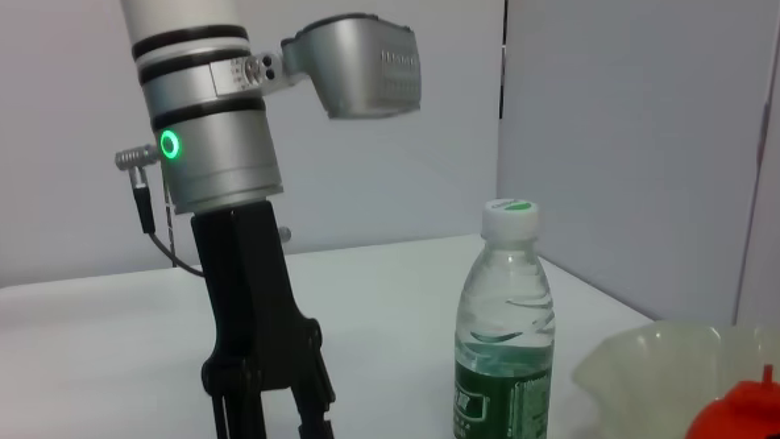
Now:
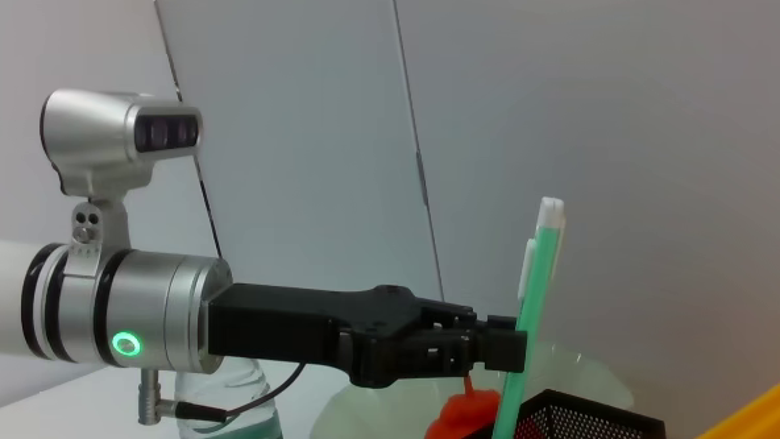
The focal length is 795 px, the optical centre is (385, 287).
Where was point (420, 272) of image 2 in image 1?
[728, 236]
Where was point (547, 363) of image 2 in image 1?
out of view
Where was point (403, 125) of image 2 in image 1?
[762, 71]
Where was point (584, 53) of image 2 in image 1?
out of view
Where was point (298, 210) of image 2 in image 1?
[603, 139]
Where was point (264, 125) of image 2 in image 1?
[593, 42]
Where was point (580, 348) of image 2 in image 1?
out of view
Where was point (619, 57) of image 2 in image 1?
out of view
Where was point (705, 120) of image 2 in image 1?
out of view
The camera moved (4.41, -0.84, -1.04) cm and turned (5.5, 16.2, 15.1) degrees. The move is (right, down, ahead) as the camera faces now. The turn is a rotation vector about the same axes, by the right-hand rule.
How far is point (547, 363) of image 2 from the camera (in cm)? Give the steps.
In image 1: out of view, so can't triangulate
Depth by eye: about 62.1 cm
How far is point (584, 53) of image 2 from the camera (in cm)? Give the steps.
In image 1: out of view, so can't triangulate
Depth by eye: about 53.1 cm
